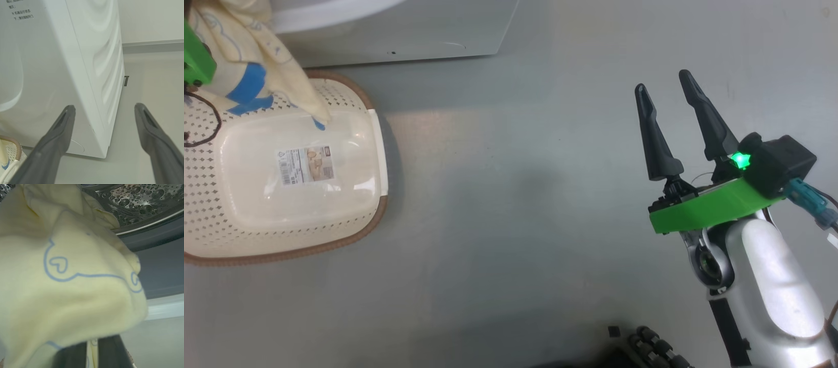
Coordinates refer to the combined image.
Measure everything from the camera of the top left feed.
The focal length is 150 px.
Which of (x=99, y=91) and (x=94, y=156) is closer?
(x=99, y=91)

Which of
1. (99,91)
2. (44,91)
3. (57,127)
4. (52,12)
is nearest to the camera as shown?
(57,127)

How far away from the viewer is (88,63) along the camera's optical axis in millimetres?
308

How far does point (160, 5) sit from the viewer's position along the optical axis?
0.631 m

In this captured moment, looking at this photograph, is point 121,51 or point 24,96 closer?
point 24,96

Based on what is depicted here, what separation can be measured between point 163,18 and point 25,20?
0.672 metres

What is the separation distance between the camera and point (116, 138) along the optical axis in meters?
0.508

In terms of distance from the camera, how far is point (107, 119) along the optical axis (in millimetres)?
456

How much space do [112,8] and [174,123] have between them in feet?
1.408

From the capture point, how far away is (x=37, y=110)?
0.352m

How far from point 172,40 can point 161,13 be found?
0.471 feet

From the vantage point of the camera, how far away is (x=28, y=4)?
18.5 centimetres

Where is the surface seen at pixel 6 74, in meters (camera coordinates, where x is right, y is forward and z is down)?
(-0.173, 0.320, -0.036)

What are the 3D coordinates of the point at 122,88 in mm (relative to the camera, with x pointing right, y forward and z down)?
(140, 674, -14)

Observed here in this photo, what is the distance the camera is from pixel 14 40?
22.9 cm

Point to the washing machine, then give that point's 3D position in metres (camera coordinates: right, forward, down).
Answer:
[57, 56], at (-0.051, 0.228, -0.053)

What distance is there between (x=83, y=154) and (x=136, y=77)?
433 millimetres

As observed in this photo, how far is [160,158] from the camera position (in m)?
0.067
